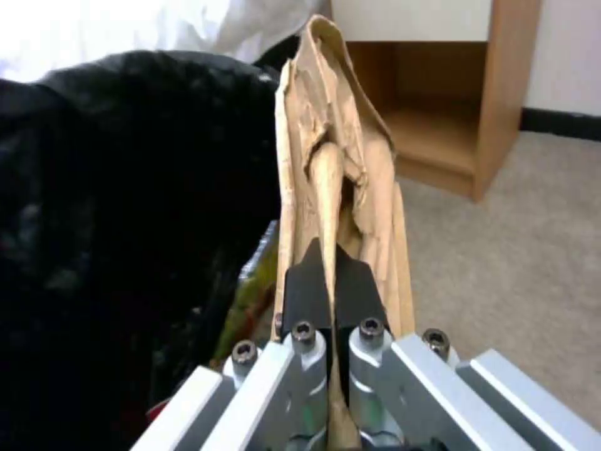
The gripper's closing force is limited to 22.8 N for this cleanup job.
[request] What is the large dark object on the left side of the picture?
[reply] A black plastic bag
[request] Would you say the surface at (564, 51) sits under 10 inches away from the camera?
[reply] No.
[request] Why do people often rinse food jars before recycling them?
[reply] Rinsing removes leftover food that could cause smells or spoil other recyclables.
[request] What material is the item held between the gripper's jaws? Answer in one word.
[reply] Paper
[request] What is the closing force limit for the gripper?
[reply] The closing force is limited to 22.8 N.
[request] Please determine whether the surface at (124, 128) is closer to the camera than the crumpled paper at pixel (332, 156).
[reply] No.
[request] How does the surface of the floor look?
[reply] The floor is greyish-beige with a slightly mottled, carpet-like look.
